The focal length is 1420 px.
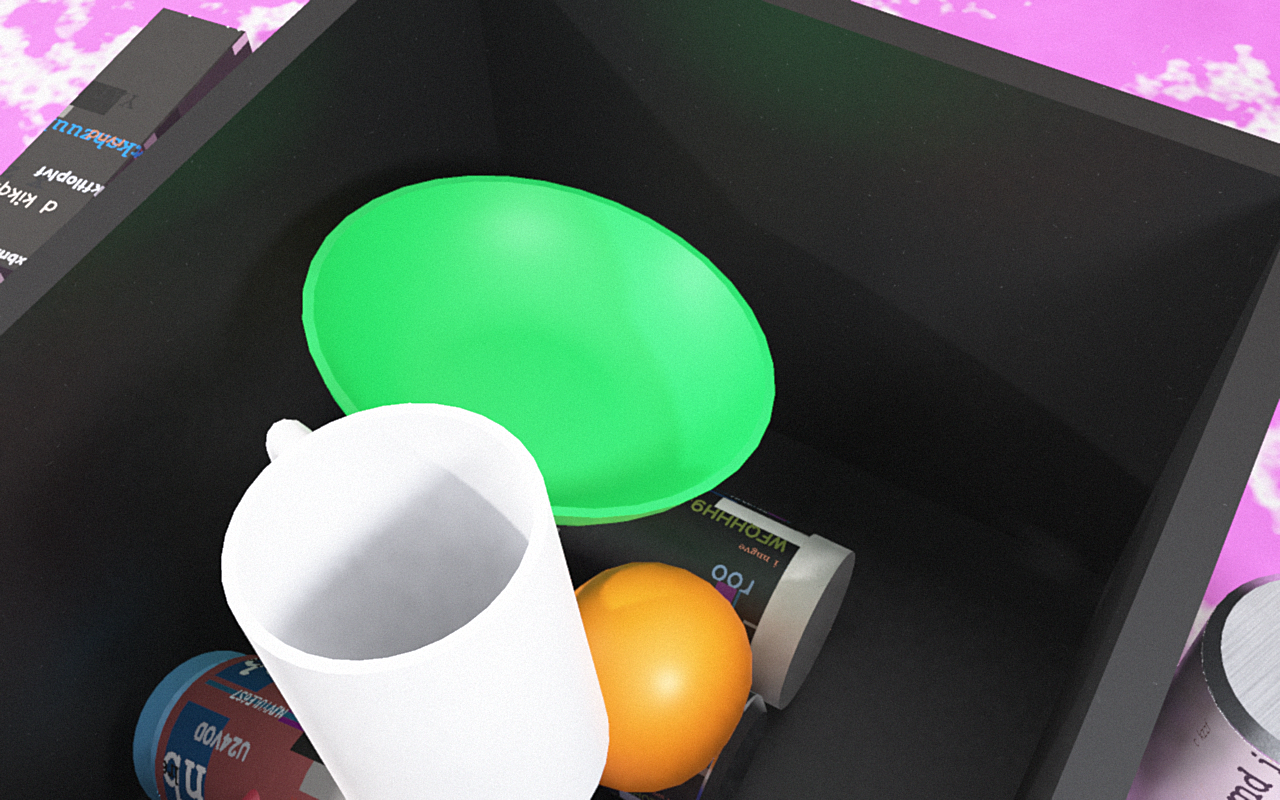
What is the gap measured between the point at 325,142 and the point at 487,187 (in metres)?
0.05

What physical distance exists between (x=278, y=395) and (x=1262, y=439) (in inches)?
12.27

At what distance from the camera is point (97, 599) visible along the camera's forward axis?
1.453ft

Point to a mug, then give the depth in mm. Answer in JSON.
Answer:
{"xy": [404, 577], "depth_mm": 373}

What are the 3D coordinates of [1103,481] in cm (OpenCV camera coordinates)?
(16.9, 3.0, 51.6)

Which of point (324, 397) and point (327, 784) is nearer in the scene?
point (327, 784)

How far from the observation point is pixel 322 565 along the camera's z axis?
1.144 ft

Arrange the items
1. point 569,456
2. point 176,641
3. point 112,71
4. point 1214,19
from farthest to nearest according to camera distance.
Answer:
1. point 1214,19
2. point 112,71
3. point 176,641
4. point 569,456

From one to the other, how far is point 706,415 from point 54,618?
0.679 feet

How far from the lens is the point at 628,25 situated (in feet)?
1.55

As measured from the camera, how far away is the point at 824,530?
22.60 inches

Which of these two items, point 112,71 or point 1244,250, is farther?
point 112,71

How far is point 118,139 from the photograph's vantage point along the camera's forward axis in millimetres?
668

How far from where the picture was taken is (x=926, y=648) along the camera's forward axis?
542 mm

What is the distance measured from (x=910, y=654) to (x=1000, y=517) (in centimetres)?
6.9

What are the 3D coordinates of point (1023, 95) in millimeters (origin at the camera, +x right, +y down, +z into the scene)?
(111, -88, 410)

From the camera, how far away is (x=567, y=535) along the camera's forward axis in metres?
0.51

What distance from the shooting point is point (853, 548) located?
56.9 cm
